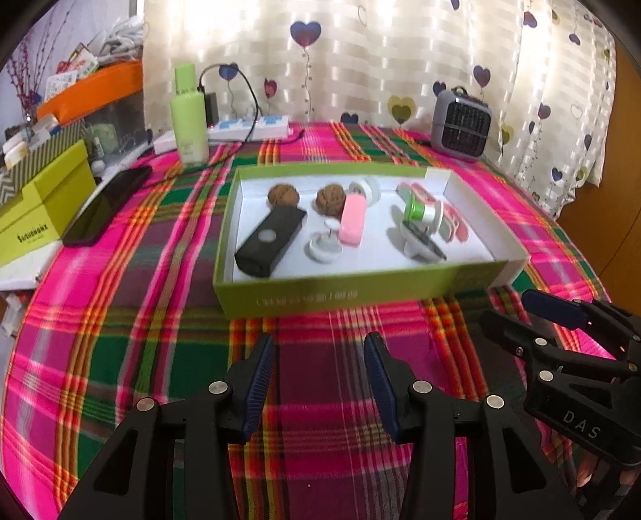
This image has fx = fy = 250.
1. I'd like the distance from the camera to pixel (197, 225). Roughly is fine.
It's 212 millimetres away.
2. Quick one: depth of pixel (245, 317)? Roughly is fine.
I'd say 145 millimetres.
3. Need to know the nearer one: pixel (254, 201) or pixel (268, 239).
It looks like pixel (268, 239) is nearer.
